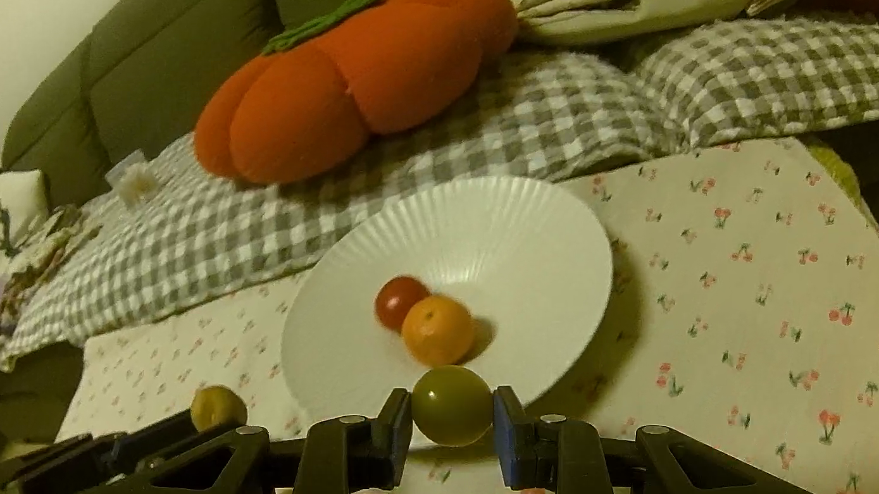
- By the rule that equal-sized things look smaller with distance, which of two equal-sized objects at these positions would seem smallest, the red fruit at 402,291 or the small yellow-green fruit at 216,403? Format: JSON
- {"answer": "the red fruit"}
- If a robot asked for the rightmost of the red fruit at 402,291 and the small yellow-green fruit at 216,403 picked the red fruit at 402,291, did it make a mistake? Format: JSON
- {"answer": "no"}
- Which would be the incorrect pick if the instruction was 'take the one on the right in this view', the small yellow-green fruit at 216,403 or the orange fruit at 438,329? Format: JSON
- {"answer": "the small yellow-green fruit"}
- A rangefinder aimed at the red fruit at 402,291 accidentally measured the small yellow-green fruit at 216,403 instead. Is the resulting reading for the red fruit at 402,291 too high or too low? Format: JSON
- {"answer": "too low"}
